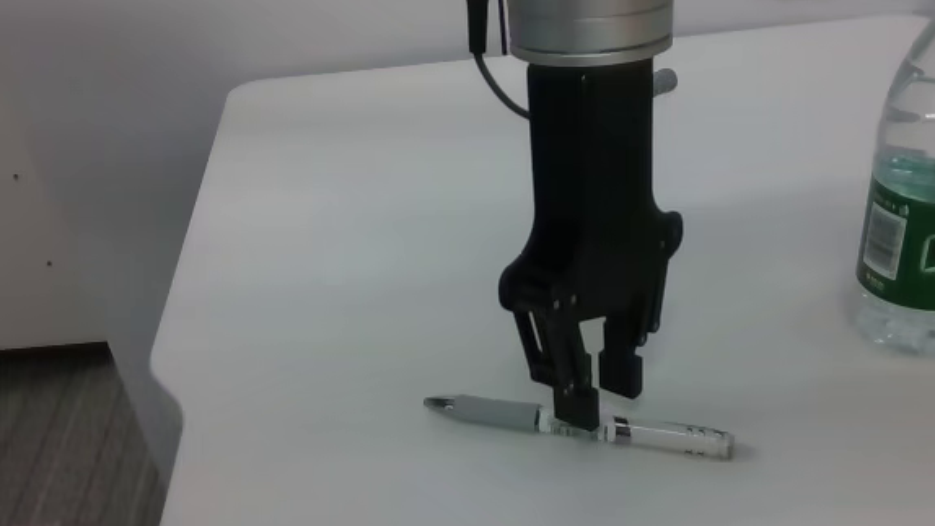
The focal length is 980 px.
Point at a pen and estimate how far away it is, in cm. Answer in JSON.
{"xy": [689, 438], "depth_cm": 41.5}
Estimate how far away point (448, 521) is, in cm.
39.4
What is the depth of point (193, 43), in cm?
78.3
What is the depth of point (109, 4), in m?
0.754
